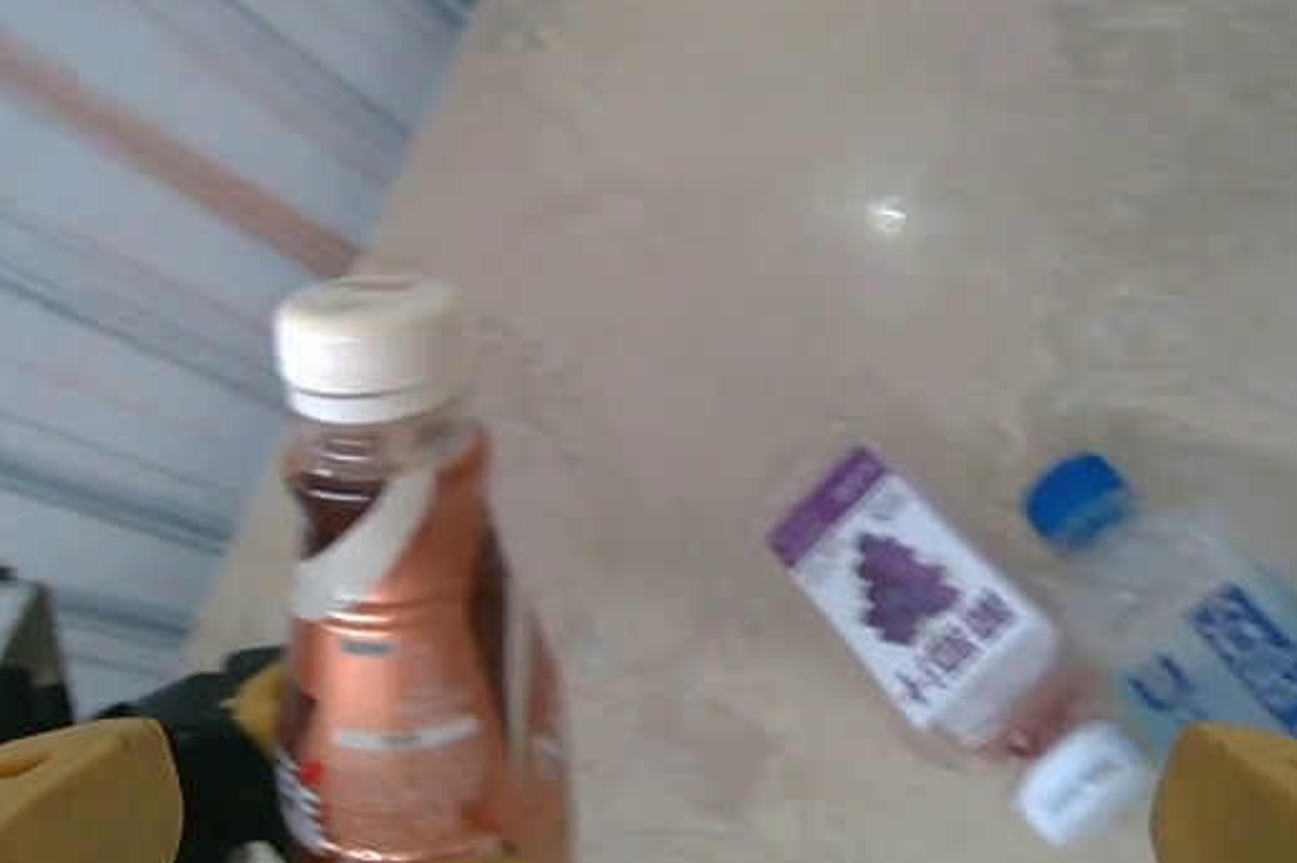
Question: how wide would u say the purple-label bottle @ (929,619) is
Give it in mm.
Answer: About 56 millimetres

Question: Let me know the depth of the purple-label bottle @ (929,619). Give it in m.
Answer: About 0.331 metres

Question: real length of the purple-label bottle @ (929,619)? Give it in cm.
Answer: About 14.5 centimetres

